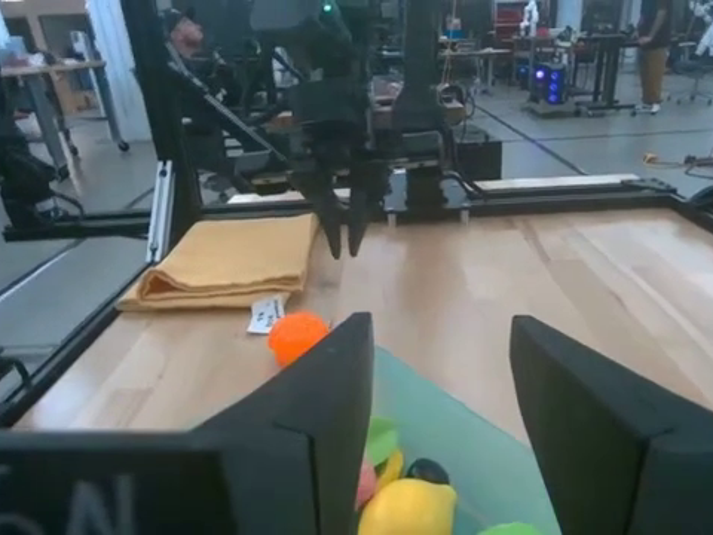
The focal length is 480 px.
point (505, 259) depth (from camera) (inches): 22.4
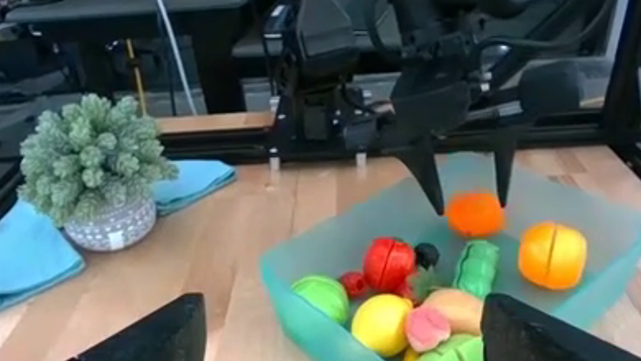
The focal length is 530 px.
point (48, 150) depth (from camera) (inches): 18.5
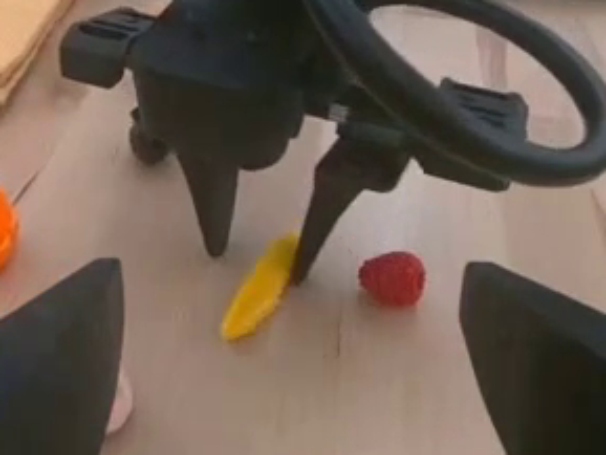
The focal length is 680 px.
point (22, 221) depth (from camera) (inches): 12.4
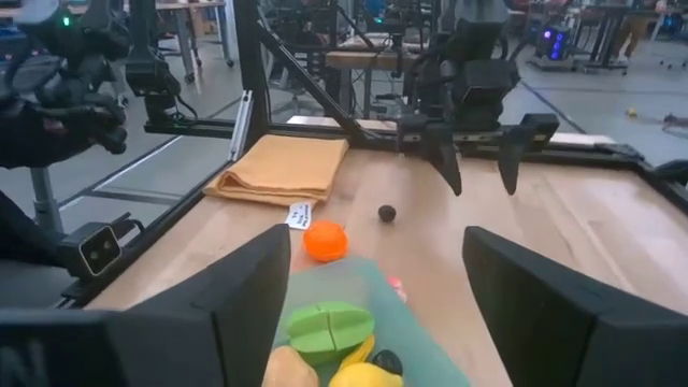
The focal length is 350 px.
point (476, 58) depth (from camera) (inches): 16.4
